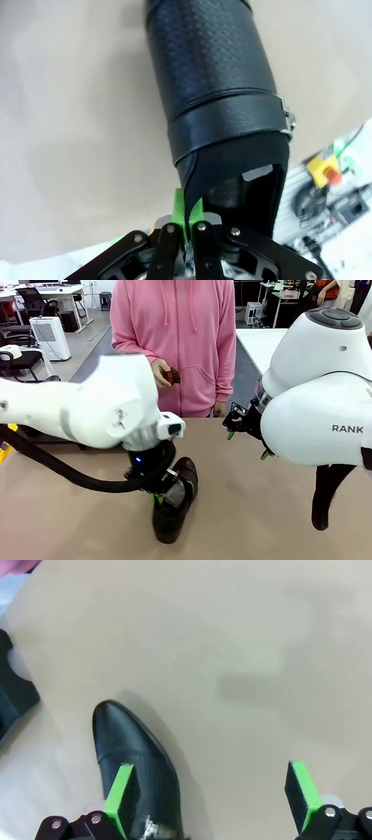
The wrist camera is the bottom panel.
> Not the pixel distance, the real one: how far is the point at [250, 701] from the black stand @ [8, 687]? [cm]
about 37.0 centimetres
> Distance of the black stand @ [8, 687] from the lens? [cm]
about 38.6 centimetres
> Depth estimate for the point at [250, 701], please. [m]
about 0.325 metres
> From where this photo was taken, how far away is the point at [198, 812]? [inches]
about 15.0 inches
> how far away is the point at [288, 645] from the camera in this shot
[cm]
about 29.8 centimetres
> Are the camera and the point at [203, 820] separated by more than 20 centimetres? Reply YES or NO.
YES
